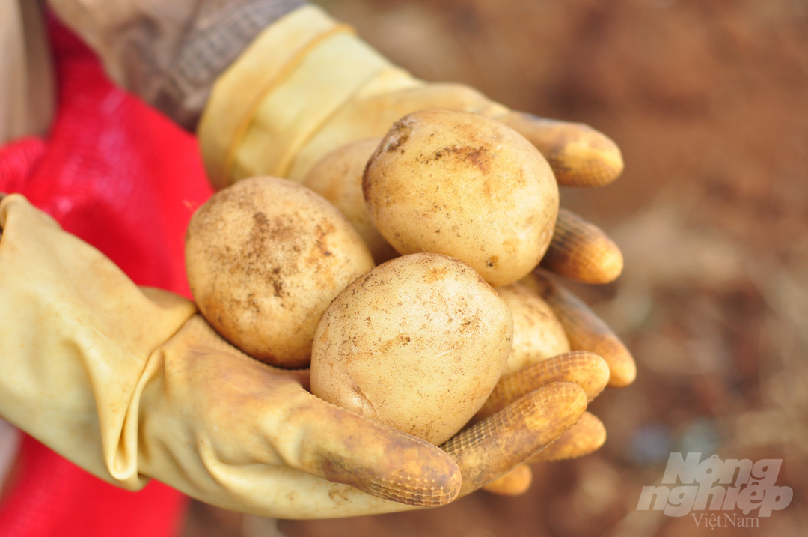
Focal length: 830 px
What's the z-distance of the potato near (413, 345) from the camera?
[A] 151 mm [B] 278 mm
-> B
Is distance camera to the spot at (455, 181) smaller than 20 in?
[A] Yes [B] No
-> A
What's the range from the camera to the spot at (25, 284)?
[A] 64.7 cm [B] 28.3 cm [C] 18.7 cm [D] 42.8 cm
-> B
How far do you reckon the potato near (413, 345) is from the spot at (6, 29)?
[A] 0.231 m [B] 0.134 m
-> A
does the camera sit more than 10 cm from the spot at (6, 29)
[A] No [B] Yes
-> B
